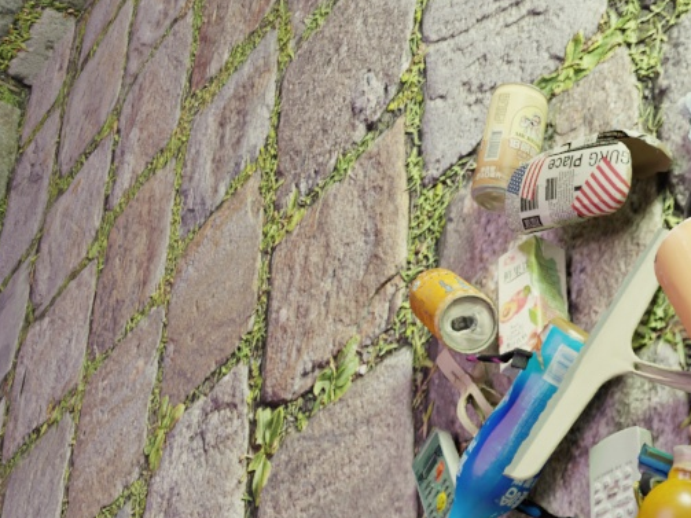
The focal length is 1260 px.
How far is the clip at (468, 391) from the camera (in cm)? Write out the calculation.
Edges: (438, 351), (482, 425)
True span ~ 7.9 cm
Span in pixels = sqrt((482 - 438)**2 + (425 - 351)**2) = 86 px
Depth = focal length * true span / span in pixels = 1260 * 7.9 / 86 = 115.7 cm
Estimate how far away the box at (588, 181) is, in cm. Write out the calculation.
Edges: (505, 209), (669, 154)
True span ~ 14.8 cm
Span in pixels = sqrt((669 - 505)**2 + (209 - 154)**2) = 173 px
Depth = focal length * true span / span in pixels = 1260 * 14.8 / 173 = 107.8 cm
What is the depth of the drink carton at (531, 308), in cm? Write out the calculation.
Edges: (519, 239), (524, 365)
True span ~ 11.1 cm
Span in pixels = sqrt((524 - 519)**2 + (365 - 239)**2) = 126 px
Depth = focal length * true span / span in pixels = 1260 * 11.1 / 126 = 111.0 cm
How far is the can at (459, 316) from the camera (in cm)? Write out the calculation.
Edges: (410, 288), (498, 348)
True span ~ 9.9 cm
Span in pixels = sqrt((498 - 410)**2 + (348 - 288)**2) = 107 px
Depth = focal length * true span / span in pixels = 1260 * 9.9 / 107 = 116.6 cm
